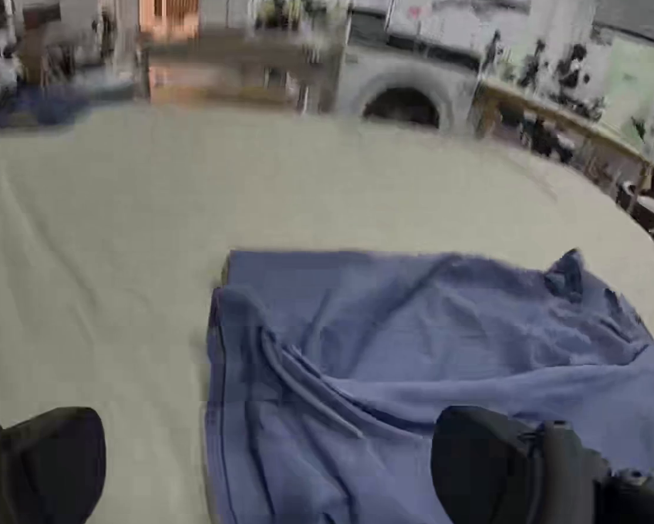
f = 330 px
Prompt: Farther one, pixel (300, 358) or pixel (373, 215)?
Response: pixel (373, 215)

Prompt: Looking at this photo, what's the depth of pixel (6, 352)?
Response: 18.7 cm

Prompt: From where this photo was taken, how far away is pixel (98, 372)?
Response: 20.9 cm

